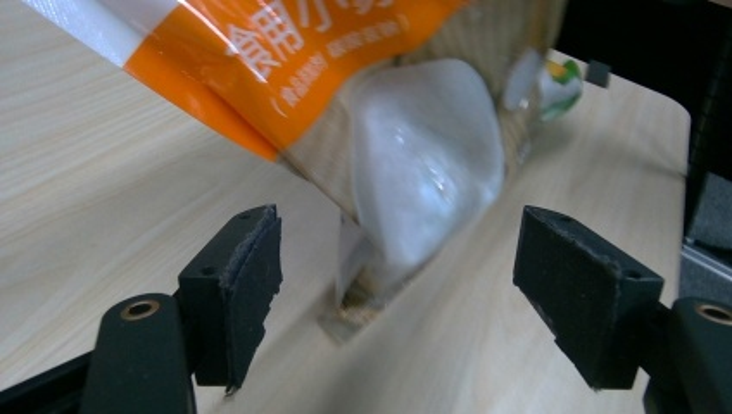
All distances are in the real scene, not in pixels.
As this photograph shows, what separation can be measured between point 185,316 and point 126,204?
0.141m

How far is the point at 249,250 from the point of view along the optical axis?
3.08 inches

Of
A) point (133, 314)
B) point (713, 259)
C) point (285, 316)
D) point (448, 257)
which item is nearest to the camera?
point (133, 314)

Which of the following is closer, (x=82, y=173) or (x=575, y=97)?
(x=82, y=173)

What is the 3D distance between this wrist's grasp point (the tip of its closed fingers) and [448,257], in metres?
0.084

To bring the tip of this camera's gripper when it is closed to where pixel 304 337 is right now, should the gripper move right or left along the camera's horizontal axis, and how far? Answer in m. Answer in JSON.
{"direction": "left", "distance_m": 0.035}

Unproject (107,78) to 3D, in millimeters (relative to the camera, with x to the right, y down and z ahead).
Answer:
(-165, -82, 238)

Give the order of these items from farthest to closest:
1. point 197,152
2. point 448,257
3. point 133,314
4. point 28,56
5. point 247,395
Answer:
1. point 28,56
2. point 197,152
3. point 448,257
4. point 247,395
5. point 133,314

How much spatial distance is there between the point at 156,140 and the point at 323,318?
14.1 cm

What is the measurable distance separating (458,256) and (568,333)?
10.8cm

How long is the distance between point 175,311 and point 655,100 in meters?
0.415

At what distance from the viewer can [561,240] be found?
84mm

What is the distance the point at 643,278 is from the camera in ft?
0.222

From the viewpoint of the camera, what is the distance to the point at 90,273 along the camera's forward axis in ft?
0.510

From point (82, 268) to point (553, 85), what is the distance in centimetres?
26.8

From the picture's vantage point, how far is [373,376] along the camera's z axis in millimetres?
145

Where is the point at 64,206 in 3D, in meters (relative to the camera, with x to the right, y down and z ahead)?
(-0.141, 0.000, 0.174)

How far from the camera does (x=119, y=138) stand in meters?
0.207

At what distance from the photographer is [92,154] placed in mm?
197

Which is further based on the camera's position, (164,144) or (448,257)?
(164,144)

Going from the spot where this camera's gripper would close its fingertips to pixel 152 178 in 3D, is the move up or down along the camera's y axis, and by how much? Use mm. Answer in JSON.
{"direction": "up", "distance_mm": 21}

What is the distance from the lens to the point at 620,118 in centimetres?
30.5

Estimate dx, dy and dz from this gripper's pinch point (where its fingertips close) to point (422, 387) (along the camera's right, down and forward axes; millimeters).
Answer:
(12, 64, 33)

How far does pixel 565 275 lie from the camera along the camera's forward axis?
3.25 inches

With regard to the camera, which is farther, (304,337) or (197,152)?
(197,152)

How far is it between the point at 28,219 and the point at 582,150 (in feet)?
1.072

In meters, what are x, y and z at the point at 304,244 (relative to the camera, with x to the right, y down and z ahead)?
(-0.029, 0.018, 0.181)
